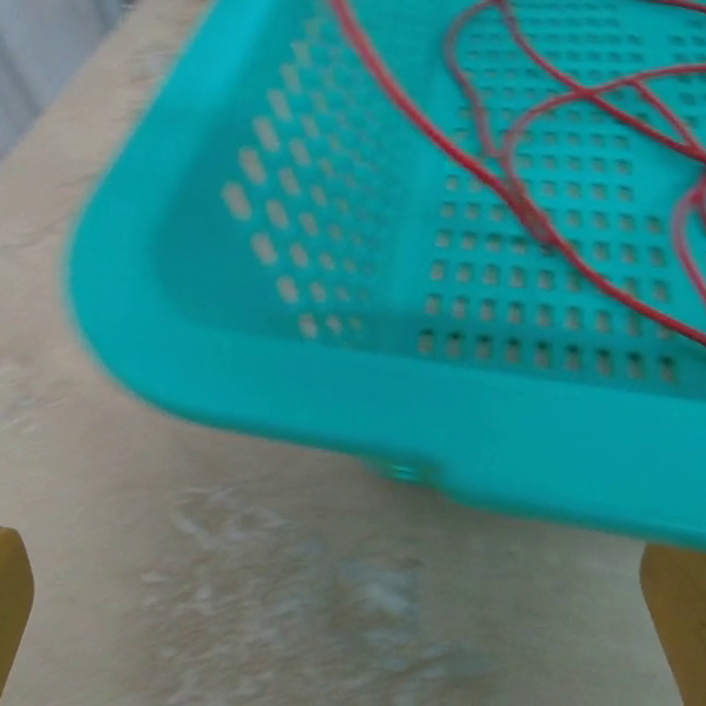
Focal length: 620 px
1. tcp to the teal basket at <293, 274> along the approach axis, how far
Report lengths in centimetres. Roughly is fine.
6
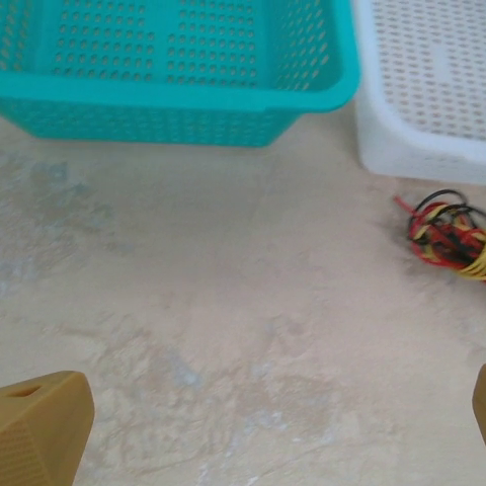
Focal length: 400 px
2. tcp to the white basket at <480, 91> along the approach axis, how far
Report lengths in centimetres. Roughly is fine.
35
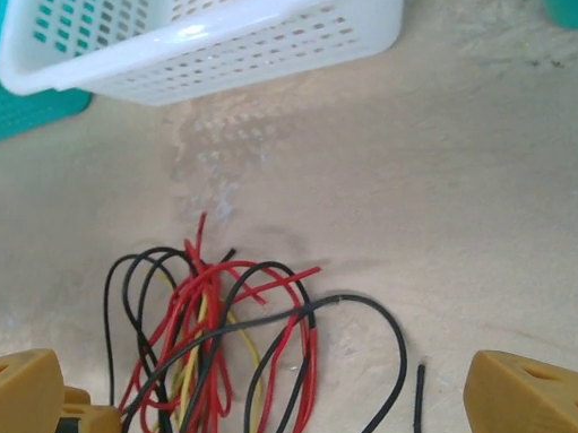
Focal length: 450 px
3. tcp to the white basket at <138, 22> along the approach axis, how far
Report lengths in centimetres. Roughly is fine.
31
